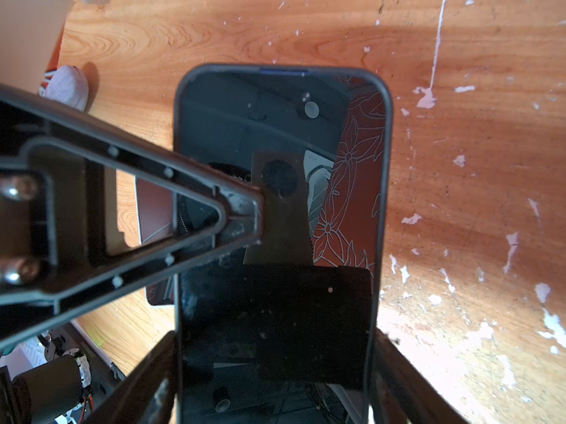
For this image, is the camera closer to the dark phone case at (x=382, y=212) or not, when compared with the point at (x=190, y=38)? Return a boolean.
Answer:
true
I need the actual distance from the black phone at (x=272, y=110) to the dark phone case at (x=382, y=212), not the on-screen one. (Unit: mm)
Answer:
about 51 millimetres
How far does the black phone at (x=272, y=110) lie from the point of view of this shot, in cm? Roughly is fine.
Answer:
about 8 centimetres
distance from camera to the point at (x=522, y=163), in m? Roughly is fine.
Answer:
about 0.14 metres
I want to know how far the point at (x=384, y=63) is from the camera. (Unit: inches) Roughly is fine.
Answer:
about 7 inches
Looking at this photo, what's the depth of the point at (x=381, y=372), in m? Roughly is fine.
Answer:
about 0.08 metres
